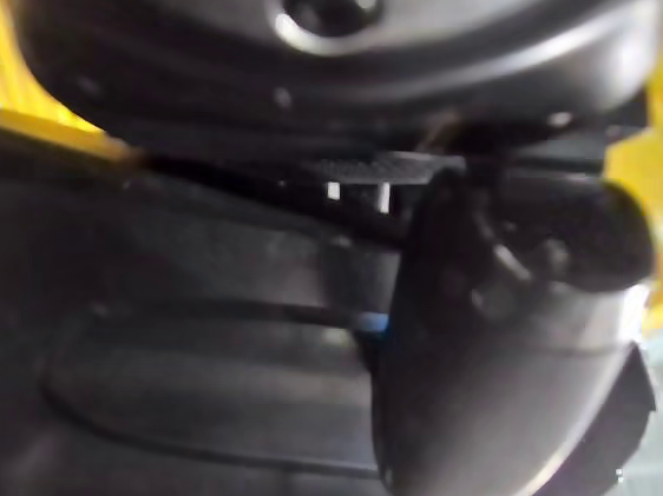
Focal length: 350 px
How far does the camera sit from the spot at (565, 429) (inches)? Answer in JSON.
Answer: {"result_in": 2.6}
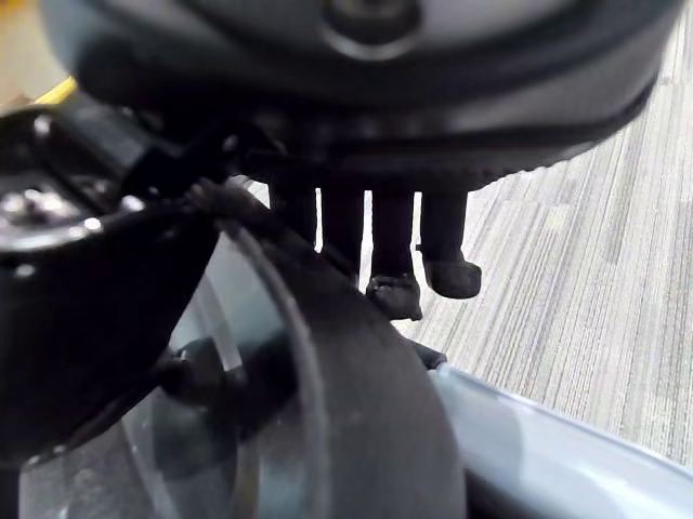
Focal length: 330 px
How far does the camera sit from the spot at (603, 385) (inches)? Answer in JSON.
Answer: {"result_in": 20.1}
